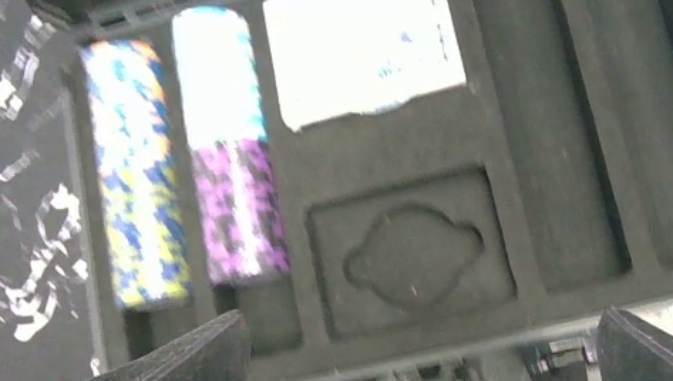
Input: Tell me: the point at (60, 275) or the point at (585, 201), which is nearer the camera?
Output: the point at (585, 201)
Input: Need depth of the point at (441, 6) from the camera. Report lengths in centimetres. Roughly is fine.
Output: about 30 cm
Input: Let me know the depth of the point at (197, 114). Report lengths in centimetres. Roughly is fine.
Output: about 32 cm
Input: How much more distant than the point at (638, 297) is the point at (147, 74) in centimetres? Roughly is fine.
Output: about 9 cm
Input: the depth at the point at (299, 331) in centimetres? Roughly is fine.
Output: about 31 cm
